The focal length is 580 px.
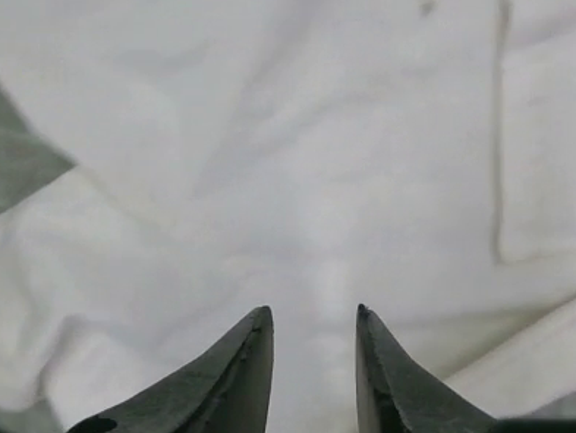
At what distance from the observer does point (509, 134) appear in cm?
23.8

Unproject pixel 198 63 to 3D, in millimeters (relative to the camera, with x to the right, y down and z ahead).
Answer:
(-34, -59, 230)

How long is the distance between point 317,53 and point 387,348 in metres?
0.148

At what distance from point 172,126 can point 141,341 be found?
0.102 metres

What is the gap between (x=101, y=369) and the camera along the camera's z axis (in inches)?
10.91

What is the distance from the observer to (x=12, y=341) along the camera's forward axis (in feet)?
0.886

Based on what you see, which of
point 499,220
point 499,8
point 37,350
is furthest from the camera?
point 37,350

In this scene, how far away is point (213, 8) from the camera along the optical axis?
22.3 centimetres

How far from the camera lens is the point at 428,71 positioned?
0.230 meters

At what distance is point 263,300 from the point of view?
0.265m

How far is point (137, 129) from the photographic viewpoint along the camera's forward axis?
239mm

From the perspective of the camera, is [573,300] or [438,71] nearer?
[438,71]

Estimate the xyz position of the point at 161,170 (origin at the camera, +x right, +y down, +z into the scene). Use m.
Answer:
(-0.052, -0.018, 0.244)

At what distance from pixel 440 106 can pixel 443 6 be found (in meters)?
0.038

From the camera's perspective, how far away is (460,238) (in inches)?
10.01

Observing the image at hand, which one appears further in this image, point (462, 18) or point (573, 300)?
point (573, 300)

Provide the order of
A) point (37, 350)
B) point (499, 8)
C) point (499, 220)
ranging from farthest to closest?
1. point (37, 350)
2. point (499, 220)
3. point (499, 8)

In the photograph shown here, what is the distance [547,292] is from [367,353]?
18.8cm

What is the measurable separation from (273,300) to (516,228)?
0.115m

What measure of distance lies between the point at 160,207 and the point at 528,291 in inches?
6.78

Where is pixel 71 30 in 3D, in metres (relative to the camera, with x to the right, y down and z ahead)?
(-0.081, -0.069, 0.226)

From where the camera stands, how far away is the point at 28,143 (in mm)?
241

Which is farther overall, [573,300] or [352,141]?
[573,300]
